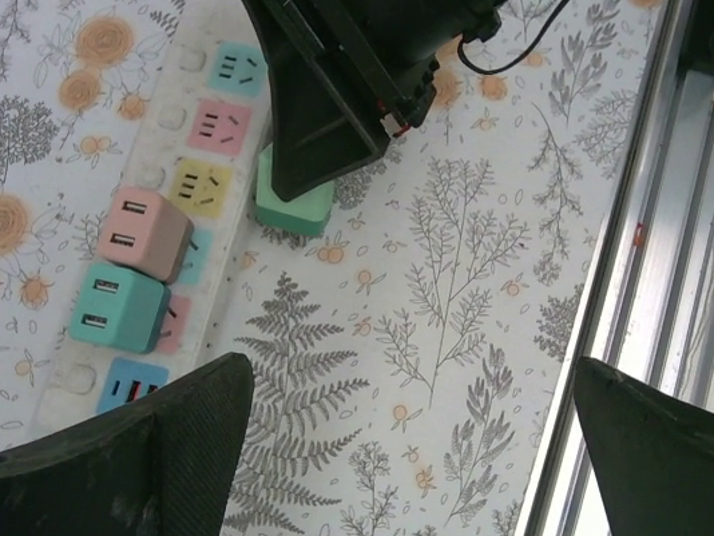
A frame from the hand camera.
To fit around the pink plug, the fingers should spread 4.4 centimeters.
distance from the pink plug at (142, 234) to the table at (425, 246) is roughly 16.8 centimeters
The camera is separated from the pink plug by 26.5 centimeters.
